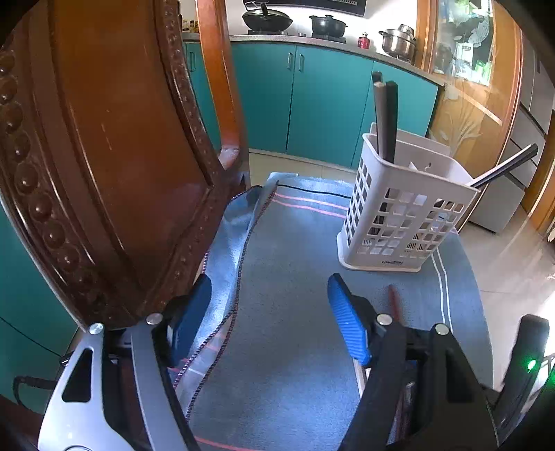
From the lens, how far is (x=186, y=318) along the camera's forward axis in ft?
0.246

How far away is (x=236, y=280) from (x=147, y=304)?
11.8 cm

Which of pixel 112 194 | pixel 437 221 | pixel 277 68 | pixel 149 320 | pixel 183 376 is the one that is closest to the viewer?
pixel 149 320

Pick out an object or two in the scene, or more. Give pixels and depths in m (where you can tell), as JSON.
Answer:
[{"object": "wooden glass door", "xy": [468, 69]}, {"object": "blue cloth-covered table", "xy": [295, 312], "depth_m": 0.212}, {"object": "white perforated utensil holder", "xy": [402, 215], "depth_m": 0.188}]

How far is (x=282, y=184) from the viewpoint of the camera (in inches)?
13.51

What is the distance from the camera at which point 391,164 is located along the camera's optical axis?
0.501ft

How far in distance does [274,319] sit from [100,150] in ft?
0.677

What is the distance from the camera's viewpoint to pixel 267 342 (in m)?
0.185

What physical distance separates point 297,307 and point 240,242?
0.106 meters

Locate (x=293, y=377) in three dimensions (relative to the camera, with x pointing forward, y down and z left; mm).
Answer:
(162, 146, -24)

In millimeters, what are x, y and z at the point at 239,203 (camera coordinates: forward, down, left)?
(315, -29, 42)

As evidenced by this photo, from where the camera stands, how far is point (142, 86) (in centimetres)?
10.0

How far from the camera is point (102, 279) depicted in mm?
83

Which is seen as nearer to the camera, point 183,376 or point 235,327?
point 183,376

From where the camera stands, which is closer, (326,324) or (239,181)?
(326,324)

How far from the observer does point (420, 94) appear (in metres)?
0.795

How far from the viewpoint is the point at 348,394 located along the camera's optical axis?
146mm

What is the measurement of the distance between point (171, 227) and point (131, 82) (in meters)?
0.109
